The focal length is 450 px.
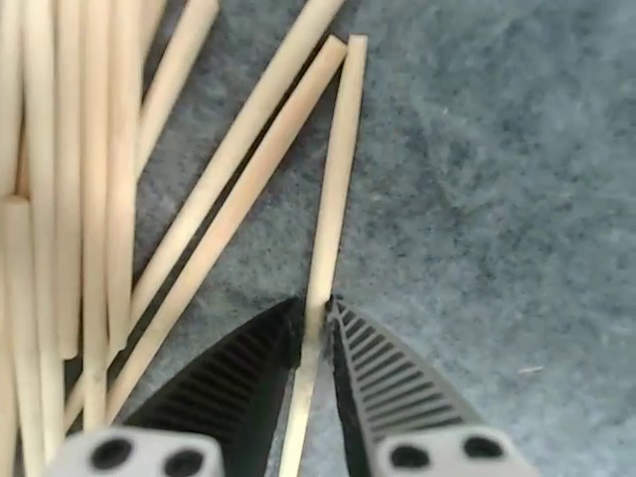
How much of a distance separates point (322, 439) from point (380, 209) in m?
0.080

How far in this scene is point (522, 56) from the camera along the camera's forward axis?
0.299 feet

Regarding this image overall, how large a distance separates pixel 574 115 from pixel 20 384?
15.5 centimetres

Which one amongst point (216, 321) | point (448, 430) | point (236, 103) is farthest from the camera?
point (216, 321)

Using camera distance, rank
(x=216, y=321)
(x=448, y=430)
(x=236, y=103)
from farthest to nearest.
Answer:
(x=216, y=321), (x=236, y=103), (x=448, y=430)

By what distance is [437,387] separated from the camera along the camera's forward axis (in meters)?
0.092

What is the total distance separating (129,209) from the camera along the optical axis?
10.3 cm

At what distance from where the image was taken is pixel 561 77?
0.303 feet

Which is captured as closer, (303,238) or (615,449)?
(303,238)

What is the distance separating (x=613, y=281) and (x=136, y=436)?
113mm

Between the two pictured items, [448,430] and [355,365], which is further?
[355,365]

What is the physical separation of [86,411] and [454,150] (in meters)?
0.124

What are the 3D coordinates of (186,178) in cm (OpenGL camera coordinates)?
(-3.1, 1.4, -10.6)

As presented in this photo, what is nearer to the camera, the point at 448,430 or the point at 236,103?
the point at 448,430

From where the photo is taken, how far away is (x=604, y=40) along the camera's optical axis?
3.50 inches

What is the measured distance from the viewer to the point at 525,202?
10.5cm

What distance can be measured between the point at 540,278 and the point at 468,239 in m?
0.022

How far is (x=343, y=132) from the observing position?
9.8 cm

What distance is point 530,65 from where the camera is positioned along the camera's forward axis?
92mm

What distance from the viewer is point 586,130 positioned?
97 mm

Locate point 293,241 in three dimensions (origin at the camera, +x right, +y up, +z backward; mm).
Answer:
(-6, -1, -112)

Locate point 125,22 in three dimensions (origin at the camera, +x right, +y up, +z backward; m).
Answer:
(-0.037, 0.041, -0.086)
